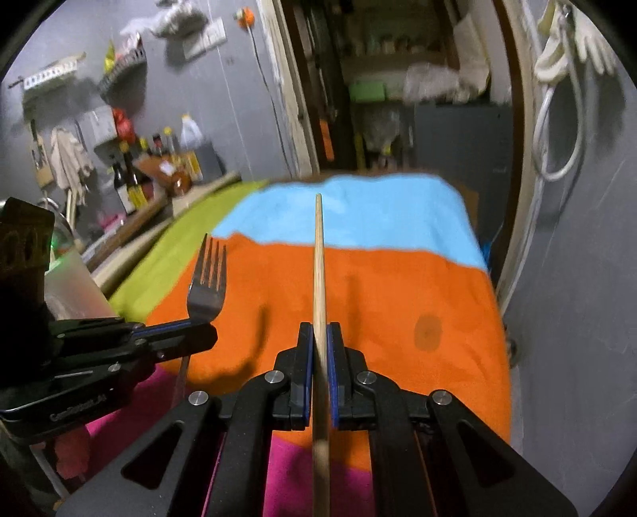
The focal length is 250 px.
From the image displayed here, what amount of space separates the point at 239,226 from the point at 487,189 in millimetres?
1052

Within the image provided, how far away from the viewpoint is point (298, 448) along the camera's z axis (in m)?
0.115

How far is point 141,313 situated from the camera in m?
0.254

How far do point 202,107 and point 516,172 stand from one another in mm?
1053

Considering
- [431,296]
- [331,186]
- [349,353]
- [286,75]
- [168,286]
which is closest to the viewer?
[349,353]

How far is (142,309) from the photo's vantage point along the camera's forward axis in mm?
260

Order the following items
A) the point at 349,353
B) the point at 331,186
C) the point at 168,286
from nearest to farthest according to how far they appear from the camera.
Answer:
1. the point at 349,353
2. the point at 168,286
3. the point at 331,186

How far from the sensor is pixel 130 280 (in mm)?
321

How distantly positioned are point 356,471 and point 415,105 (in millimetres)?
1107

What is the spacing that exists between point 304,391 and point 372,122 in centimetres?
191.3

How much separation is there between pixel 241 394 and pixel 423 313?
0.498 ft

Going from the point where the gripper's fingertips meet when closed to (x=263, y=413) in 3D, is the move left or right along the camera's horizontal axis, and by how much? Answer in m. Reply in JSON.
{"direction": "left", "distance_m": 0.017}

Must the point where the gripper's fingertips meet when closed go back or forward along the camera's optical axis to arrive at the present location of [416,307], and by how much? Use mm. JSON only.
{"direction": "forward", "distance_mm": 52}

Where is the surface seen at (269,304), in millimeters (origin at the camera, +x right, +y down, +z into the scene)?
(-43, 36, 224)

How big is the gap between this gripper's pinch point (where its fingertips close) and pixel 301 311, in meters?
0.081

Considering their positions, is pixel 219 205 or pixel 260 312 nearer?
pixel 260 312

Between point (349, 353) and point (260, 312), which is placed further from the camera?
point (260, 312)

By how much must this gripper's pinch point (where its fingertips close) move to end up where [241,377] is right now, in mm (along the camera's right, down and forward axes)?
(-58, 48, 36)

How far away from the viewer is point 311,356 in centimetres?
9.4

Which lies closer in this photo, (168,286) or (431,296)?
(431,296)

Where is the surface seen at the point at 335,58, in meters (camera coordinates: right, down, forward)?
(0.109, -1.194, 1.029)

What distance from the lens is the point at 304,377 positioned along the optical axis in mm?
80

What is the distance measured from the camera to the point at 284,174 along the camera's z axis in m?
0.728

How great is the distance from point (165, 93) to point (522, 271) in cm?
146.1

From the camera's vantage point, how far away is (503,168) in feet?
2.541

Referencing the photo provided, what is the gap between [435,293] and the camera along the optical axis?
18.5 centimetres

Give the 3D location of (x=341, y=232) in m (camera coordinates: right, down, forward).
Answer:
(0.030, -0.039, 0.282)
